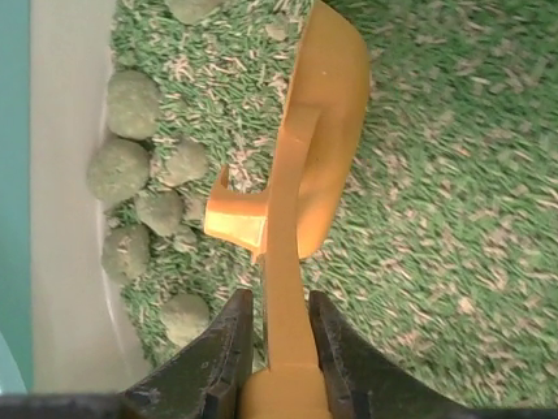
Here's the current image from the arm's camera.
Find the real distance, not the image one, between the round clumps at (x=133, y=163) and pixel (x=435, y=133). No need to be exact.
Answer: about 16 cm
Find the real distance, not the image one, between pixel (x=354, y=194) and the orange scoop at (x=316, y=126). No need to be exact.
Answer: about 7 cm
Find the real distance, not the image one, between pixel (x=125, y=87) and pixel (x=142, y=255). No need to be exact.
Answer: about 10 cm
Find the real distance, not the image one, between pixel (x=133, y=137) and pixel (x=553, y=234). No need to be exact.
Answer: about 21 cm
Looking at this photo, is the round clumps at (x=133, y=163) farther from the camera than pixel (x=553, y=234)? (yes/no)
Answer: yes
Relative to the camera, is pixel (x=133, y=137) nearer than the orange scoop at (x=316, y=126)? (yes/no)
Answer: no
